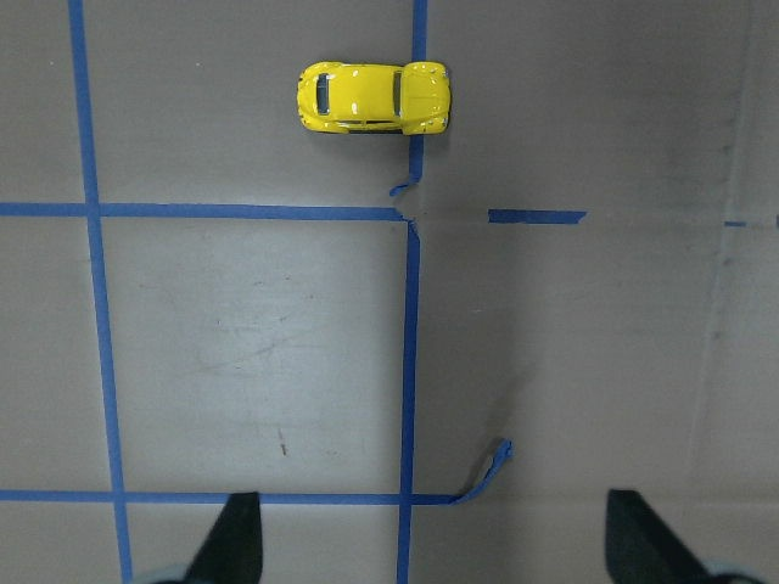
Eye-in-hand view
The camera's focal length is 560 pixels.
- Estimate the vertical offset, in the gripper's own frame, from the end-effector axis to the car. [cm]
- 16.5 centimeters up
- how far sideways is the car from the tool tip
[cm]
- 4.4 centimeters to the left
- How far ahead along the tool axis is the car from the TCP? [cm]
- roughly 23.3 centimeters
